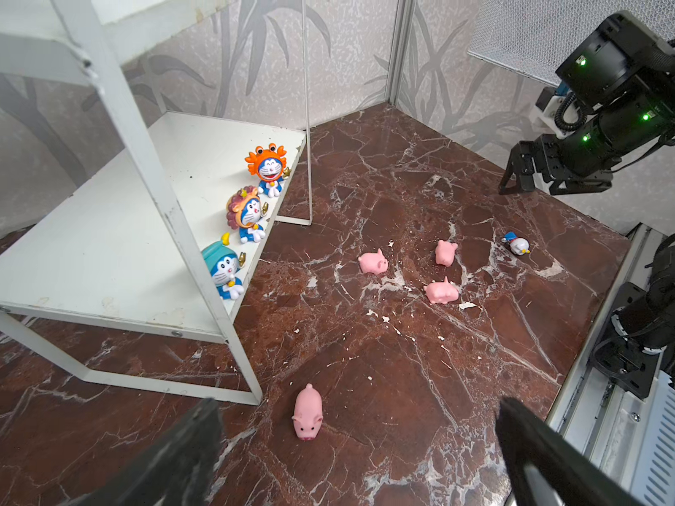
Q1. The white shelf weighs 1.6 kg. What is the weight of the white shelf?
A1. 1.6 kg

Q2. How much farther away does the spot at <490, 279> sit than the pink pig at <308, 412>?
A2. About 152mm

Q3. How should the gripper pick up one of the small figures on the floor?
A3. Gently, around its body

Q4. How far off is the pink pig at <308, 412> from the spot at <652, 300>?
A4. About 469mm

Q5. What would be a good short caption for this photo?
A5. Robot workspace with scattered small toys

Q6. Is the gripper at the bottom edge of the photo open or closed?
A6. The gripper is open, with its two fingers wide apart.

